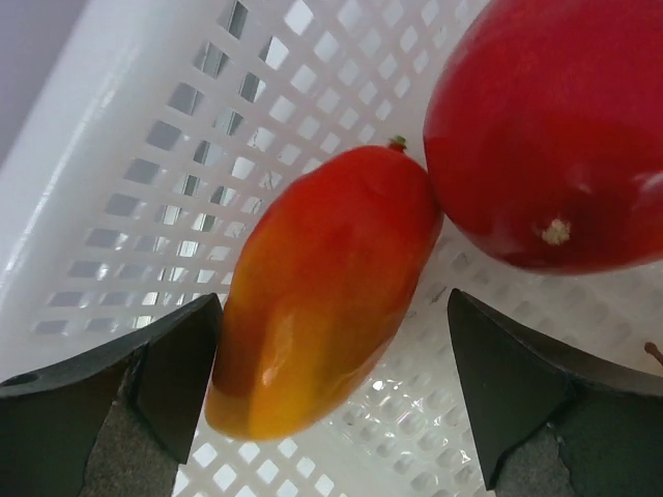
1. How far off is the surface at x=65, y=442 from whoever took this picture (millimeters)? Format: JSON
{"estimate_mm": 64}
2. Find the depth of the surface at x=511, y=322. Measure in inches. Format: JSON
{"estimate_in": 4.0}
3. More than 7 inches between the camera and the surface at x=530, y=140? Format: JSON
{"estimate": false}
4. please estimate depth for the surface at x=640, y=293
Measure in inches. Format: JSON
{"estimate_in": 5.6}
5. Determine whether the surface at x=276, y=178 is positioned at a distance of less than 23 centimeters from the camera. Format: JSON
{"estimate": true}
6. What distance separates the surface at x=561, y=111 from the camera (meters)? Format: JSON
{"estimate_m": 0.085}
